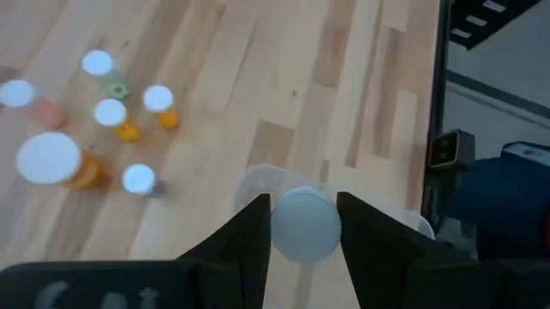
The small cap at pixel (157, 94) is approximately 28 mm in width.
